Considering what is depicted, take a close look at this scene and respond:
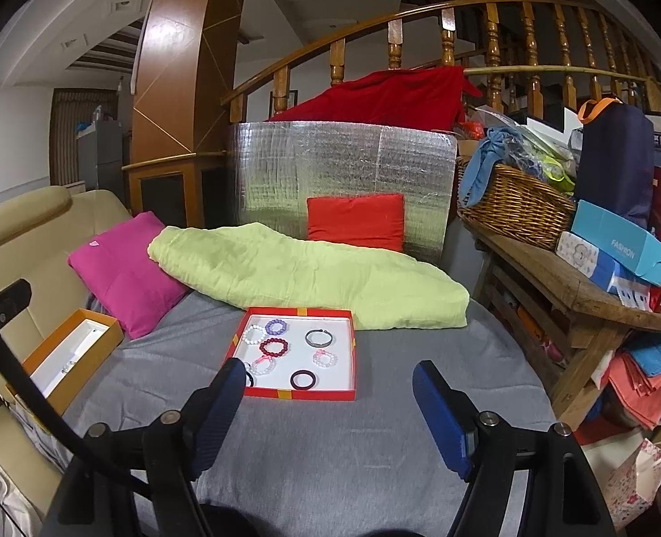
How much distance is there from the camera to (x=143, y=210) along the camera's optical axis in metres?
1.091

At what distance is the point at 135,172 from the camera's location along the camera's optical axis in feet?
3.265

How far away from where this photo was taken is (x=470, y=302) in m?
0.835

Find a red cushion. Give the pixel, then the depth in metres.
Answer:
[356, 222], 1.130 metres

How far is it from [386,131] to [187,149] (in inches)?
32.45

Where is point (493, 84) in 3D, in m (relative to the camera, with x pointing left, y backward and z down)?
(-0.779, -0.939, -0.904)

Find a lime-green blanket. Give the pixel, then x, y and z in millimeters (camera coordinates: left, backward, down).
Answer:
(305, 281), at (66, -716, 34)

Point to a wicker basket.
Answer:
(516, 209)

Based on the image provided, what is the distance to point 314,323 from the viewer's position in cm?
68.0

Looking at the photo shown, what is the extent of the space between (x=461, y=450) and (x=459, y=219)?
126.6 centimetres

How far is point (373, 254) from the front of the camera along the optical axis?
926 millimetres

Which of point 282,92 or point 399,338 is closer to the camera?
point 399,338

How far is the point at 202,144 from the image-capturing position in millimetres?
1019

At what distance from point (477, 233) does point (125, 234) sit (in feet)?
4.094

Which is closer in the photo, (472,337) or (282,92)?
(472,337)

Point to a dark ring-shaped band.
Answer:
[302, 379]

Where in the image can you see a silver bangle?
[319,338]

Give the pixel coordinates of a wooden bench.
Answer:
(571,295)

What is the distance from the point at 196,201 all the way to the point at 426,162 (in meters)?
0.975

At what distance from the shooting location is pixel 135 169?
38.94 inches

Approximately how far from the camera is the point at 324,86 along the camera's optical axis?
3.793 metres

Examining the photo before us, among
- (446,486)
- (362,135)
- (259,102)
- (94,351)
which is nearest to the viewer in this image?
(446,486)

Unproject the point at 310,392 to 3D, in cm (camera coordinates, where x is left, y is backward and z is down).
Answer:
(3.5, -45.5, 21.9)
